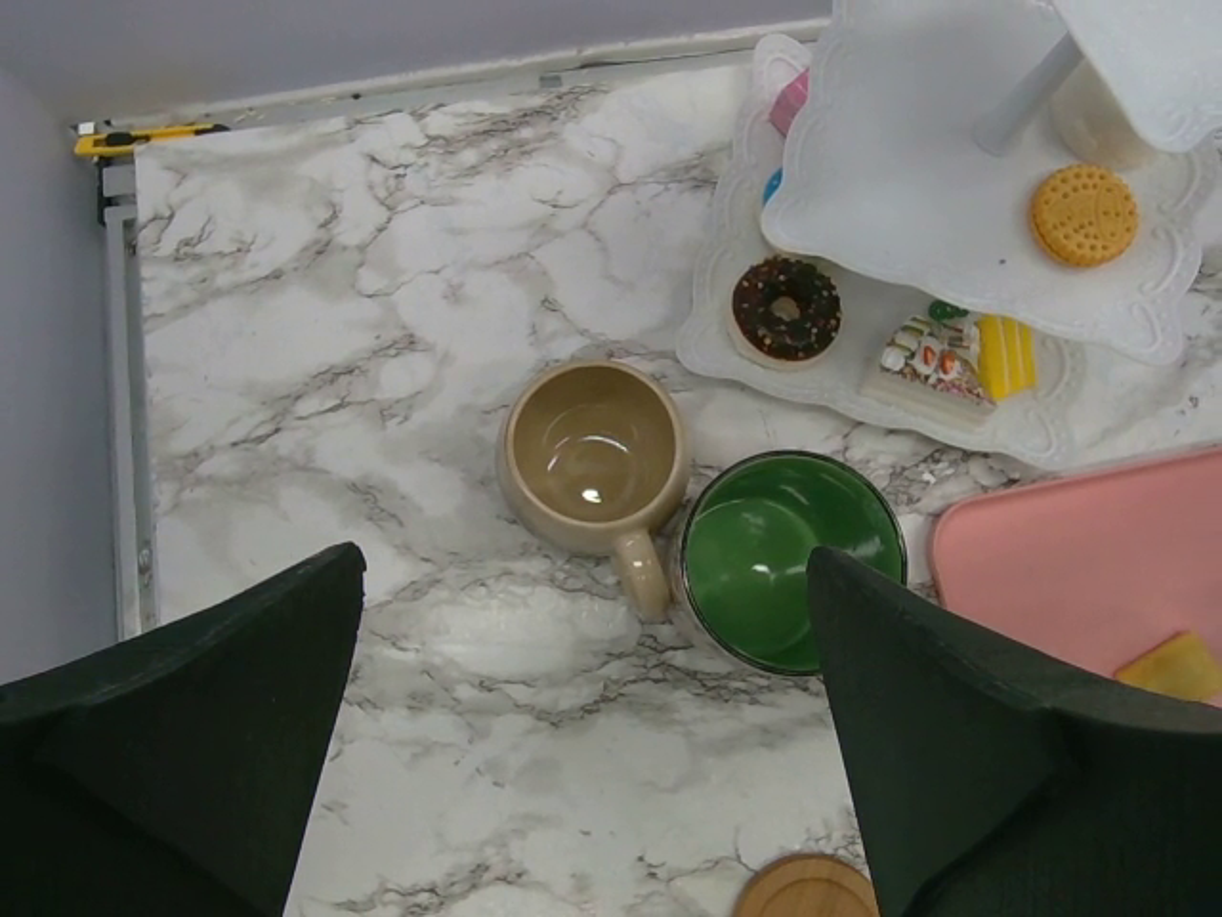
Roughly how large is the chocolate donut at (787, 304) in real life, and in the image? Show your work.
Physical span ≈ 6.4 cm
Opposite edges: (736, 328), (837, 292)
Span in pixels = √((837 - 736)² + (328 - 292)²) = 107 px
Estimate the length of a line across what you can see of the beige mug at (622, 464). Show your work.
Physical span ≈ 8.9 cm
Opposite edges: (561, 544), (672, 400)
Span in pixels = √((672 - 561)² + (544 - 400)²) = 182 px
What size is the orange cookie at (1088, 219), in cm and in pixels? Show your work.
Physical span ≈ 4.8 cm
Opposite edges: (1047, 178), (1121, 252)
Span in pixels = √((1121 - 1047)² + (252 - 178)²) = 105 px
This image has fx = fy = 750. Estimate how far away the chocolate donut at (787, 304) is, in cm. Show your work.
Depth = focal length · physical span / span in pixels = 750 · 6.4 / 107 = 44.9 cm
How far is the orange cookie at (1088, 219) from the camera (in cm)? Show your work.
Depth = focal length · physical span / span in pixels = 750 · 4.8 / 105 = 34.3 cm
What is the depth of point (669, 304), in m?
0.474
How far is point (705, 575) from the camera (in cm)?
42.1
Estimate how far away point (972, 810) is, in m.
0.081
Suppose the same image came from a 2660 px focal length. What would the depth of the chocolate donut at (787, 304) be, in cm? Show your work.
Depth = focal length · physical span / span in pixels = 2660 · 6.4 / 107 = 159.1 cm
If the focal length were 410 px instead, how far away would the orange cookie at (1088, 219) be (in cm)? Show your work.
Depth = focal length · physical span / span in pixels = 410 · 4.8 / 105 = 18.7 cm
